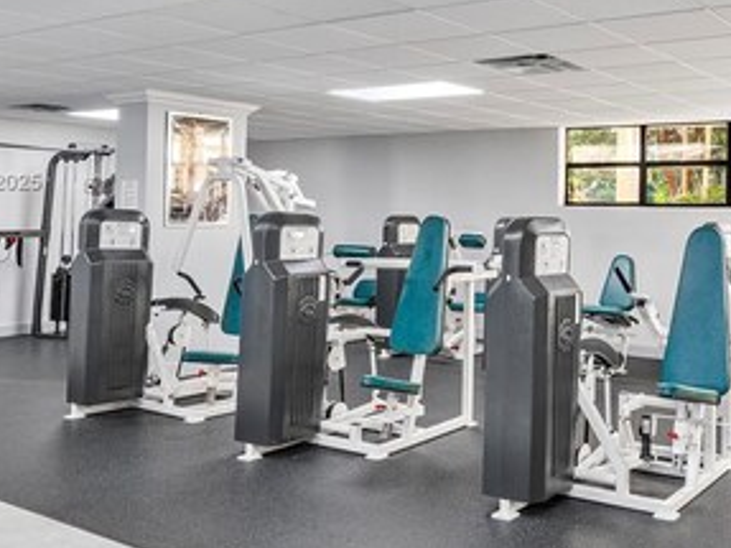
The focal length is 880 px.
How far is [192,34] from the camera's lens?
521 cm

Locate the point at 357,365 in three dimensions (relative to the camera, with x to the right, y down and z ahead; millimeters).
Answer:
(-26, 820, 8358)

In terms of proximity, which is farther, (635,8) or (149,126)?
(149,126)

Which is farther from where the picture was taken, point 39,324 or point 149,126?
point 39,324

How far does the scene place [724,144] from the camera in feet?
27.5

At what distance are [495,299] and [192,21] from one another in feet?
7.30

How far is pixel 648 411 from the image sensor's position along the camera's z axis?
189 inches

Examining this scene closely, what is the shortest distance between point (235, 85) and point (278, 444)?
314 cm

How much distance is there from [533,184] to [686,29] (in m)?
5.24

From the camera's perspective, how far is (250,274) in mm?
5335

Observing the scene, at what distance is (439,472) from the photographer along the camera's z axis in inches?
193

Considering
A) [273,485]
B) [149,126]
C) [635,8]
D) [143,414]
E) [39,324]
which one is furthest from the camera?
[39,324]

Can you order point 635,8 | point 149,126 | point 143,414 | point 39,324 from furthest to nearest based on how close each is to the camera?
1. point 39,324
2. point 149,126
3. point 143,414
4. point 635,8

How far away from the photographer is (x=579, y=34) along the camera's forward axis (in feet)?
15.2

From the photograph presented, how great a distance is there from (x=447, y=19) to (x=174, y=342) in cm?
335

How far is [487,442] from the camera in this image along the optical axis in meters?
4.25

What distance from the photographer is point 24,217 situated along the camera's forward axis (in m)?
10.6

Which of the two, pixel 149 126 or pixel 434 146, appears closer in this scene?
pixel 149 126

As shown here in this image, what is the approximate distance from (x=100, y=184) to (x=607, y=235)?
17.4ft

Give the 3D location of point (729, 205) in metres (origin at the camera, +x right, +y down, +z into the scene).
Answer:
(3.61, -0.67, 8.28)

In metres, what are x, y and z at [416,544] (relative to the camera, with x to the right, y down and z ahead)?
(0.24, 1.12, 3.85)

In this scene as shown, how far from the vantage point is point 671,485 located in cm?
451

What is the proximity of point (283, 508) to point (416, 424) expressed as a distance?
5.89 ft
